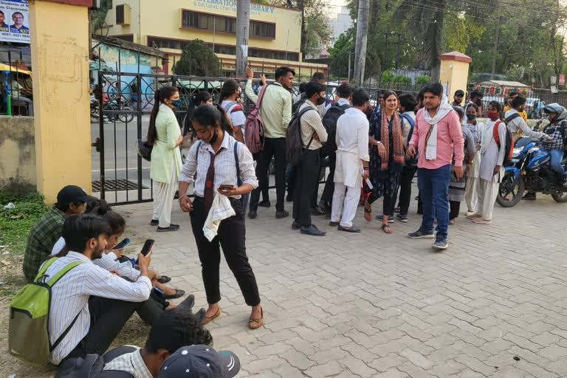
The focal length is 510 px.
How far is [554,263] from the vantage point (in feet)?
18.7

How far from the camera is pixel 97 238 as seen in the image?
2.98 m

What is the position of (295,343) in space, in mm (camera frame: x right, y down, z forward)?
(89, 1130, 3727)

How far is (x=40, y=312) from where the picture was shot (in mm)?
2797

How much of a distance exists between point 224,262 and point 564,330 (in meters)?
3.15

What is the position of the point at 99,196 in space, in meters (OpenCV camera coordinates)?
(-2.63, 0.11, 7.27)

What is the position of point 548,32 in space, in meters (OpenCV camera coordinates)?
(22.50, -13.34, 43.38)

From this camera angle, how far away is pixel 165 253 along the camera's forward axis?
5488 millimetres

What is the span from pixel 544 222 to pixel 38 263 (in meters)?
6.80

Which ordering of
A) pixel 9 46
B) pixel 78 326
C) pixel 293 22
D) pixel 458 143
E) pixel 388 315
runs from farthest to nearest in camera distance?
pixel 293 22
pixel 9 46
pixel 458 143
pixel 388 315
pixel 78 326

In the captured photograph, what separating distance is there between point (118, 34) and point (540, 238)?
129 ft

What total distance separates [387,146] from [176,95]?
2743mm

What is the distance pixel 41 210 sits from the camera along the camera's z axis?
6199 mm

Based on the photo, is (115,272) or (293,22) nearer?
(115,272)

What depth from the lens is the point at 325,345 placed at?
3711 mm

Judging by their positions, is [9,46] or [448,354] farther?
[9,46]

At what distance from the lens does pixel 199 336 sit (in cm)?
232

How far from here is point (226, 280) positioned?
484cm

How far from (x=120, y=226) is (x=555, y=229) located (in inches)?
243

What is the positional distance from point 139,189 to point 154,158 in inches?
38.4

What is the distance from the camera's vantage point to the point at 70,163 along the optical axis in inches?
243

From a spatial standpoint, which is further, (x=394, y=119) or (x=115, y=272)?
(x=394, y=119)

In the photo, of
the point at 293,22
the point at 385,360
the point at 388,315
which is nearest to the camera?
the point at 385,360
